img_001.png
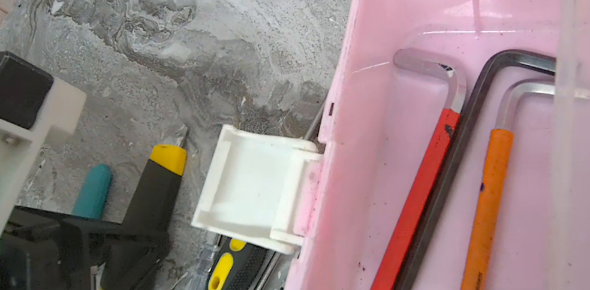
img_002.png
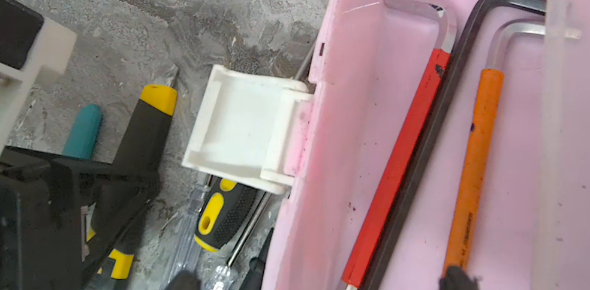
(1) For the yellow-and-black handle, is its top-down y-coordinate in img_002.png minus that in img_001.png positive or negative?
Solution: negative
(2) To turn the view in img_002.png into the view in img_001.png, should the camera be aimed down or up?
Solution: up
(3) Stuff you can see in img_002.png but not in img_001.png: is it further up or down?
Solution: down
